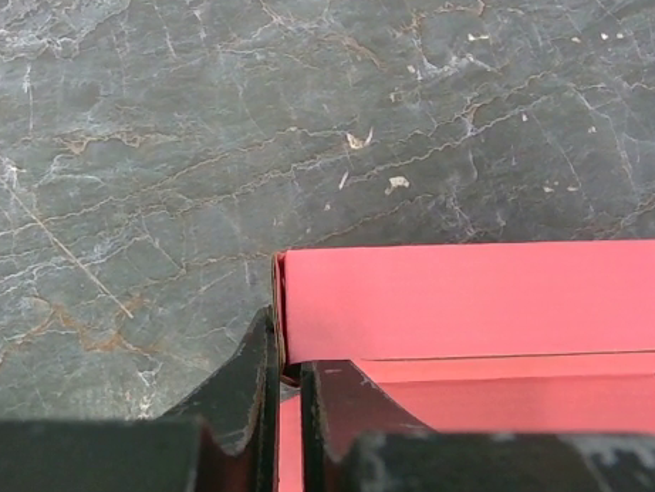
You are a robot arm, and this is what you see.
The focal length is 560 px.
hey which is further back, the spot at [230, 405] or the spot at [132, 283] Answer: spot at [132, 283]
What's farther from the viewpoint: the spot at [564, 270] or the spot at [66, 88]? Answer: spot at [66, 88]
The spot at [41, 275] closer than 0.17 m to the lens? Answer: Nope.
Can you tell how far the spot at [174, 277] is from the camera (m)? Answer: 0.222
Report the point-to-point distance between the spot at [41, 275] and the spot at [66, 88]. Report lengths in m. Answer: 0.080
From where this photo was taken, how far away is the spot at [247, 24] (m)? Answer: 0.242
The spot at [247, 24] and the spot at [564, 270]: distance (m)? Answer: 0.184
